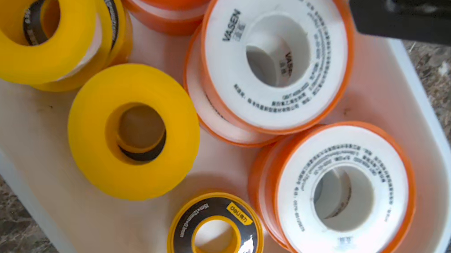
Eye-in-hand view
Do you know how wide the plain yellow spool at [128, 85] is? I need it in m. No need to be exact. 0.06 meters
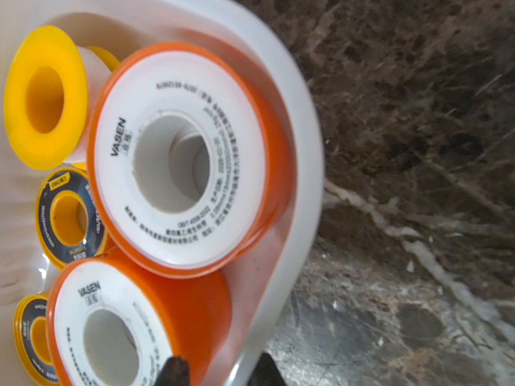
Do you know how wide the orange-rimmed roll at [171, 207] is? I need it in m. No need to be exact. 0.07 meters
